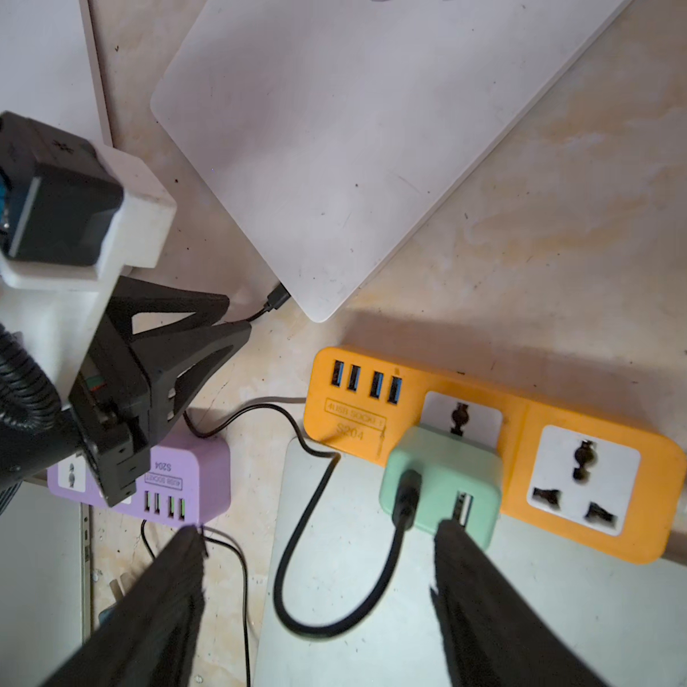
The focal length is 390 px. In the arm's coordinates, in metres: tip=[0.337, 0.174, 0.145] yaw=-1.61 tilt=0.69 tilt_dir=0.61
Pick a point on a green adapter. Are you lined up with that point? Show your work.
Green adapter: at (444, 487)
Spot straight below the gripper: (381, 491)
Error right in the image ≈ 0.023 m
Error up in the image ≈ 0.004 m
Image right, in the arm's axes = (cos(yaw), sin(yaw)) = (cos(-1.61), sin(-1.61)) = (-0.039, -0.999)
Image up, in the arm's axes = (-sin(yaw), cos(yaw)) = (0.999, -0.039)
Move = error right · image right + error up · image up = 0.023 · (-0.039, -0.999) + 0.004 · (0.999, -0.039) = (0.003, -0.023) m
Target = tip + move = (0.337, 0.174) + (0.003, -0.023) = (0.340, 0.151) m
Distance to move = √(0.003² + (-0.023)²) = 0.023 m
Lined up (within 0.02 m)? 0.023 ≥ 0.02, so no
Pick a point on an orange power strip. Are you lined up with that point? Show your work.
Orange power strip: at (592, 477)
Spot straight below the gripper: (381, 491)
Error right in the image ≈ 0.074 m
Error up in the image ≈ 0.003 m
Image right, in the arm's axes = (cos(yaw), sin(yaw)) = (cos(-1.61), sin(-1.61)) = (-0.039, -0.999)
Image up, in the arm's axes = (-sin(yaw), cos(yaw)) = (0.999, -0.039)
Move = error right · image right + error up · image up = 0.074 · (-0.039, -0.999) + 0.003 · (0.999, -0.039) = (0.000, -0.074) m
Target = tip + move = (0.337, 0.174) + (0.000, -0.074) = (0.337, 0.100) m
Distance to move = √(0.000² + (-0.074)²) = 0.074 m
Lined up (within 0.02 m)? 0.074 ≥ 0.02, so no
